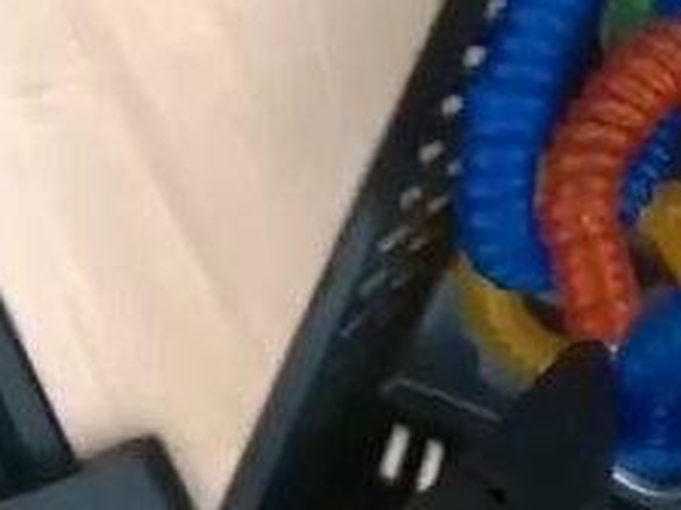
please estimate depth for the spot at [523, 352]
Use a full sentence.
Looking through the camera, the spot at [523, 352] is about 172 mm away.
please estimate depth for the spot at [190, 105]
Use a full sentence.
Looking through the camera, the spot at [190, 105] is about 182 mm away.
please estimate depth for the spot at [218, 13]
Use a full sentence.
Looking through the camera, the spot at [218, 13] is about 176 mm away.
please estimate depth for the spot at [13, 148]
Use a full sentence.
Looking through the camera, the spot at [13, 148] is about 192 mm away.
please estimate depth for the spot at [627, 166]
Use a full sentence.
Looking through the camera, the spot at [627, 166] is about 116 mm away.
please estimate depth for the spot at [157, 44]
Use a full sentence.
Looking through the camera, the spot at [157, 44] is about 180 mm away.
